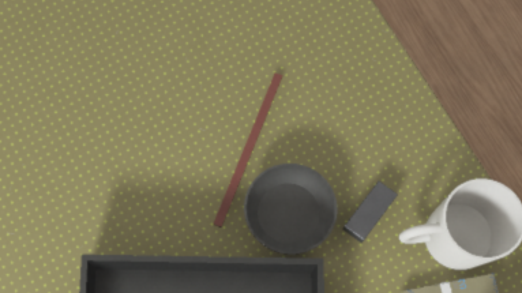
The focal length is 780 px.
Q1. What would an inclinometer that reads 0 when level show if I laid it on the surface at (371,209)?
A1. 0°

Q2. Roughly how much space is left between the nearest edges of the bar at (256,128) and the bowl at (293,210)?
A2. 2.1 cm

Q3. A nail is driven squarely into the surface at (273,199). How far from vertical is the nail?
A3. 0°

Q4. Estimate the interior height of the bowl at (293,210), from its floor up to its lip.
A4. 2.5 cm

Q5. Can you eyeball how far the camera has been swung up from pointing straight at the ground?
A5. 18°

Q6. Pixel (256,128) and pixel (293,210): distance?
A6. 10.4 cm

